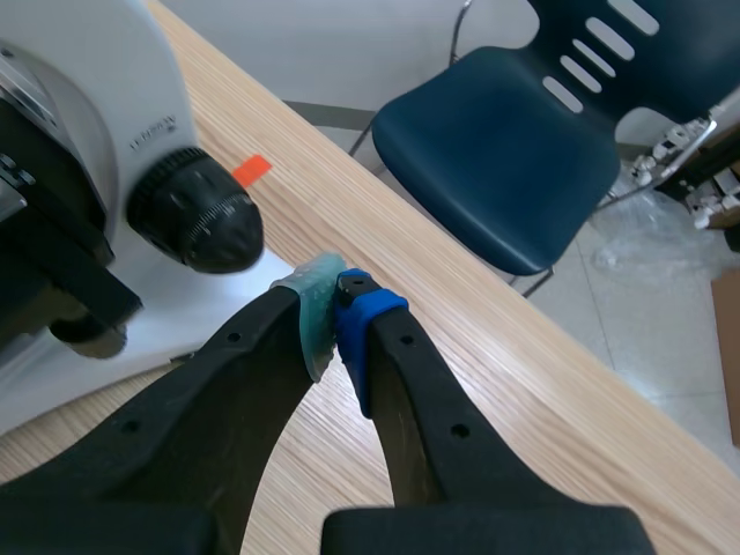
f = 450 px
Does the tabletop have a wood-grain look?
Yes, it does.
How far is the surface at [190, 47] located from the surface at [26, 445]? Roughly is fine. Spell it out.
Three hundred sixty-one millimetres
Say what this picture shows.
Your dark gripper fingers, with teal and blue coverings at their tips, are over a light wooden table beside a white device with a black knob, with a dark blue chair nearby.
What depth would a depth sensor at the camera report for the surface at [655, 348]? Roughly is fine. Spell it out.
One thousand three hundred seventy-one millimetres
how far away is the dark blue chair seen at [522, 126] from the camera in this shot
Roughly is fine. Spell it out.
Nine hundred forty-four millimetres
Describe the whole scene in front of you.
You are looking down at a light wood-grain table, with your two black gripper fingers close together above it. A white device with black knobs stands on the left, with a small orange-red patch on the table near it. Beyond the table edge are a dark blue chair with slots in its back, a pale tiled floor, and some clear plastic and other items on the right.
